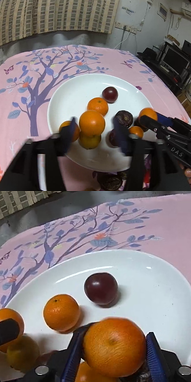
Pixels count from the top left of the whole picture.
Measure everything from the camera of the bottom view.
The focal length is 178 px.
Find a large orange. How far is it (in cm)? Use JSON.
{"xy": [114, 346], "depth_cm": 10.4}
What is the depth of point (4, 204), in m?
0.907
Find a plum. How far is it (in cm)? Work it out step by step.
Pixel: (100, 287)
Opposite edges: (84, 289), (118, 289)
Span in pixels = 118 − 84 = 34 px
Real span ≈ 4.1 cm
Distance from the camera = focal length × real span ÷ span in pixels = 178 × 4.1 ÷ 34 = 21.5 cm
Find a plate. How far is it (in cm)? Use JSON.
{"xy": [156, 297], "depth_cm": 21.0}
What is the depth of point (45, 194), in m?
0.774
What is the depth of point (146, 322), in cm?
19.2
